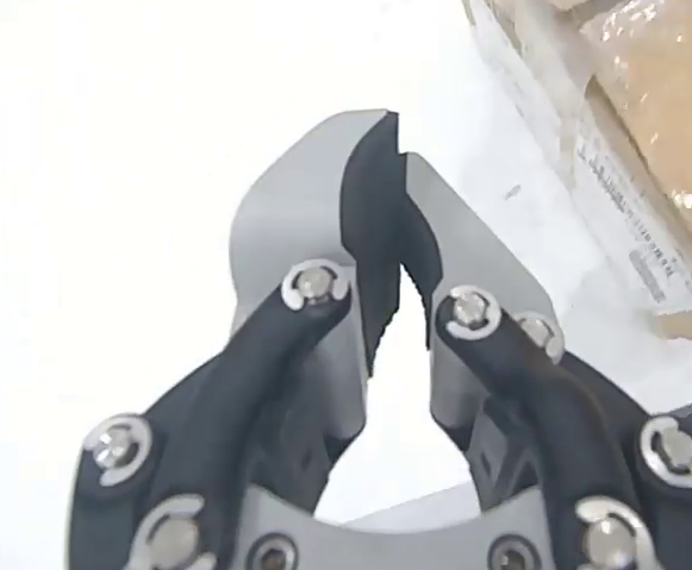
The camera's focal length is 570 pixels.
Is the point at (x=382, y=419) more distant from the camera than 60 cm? no
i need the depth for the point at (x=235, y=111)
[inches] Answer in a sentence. The point at (x=235, y=111) lies at roughly 16.4 in from the camera.
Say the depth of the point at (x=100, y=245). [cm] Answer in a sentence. Seen from the camera, the point at (x=100, y=245) lies at a depth of 44.4 cm.
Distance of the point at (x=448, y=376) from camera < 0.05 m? no
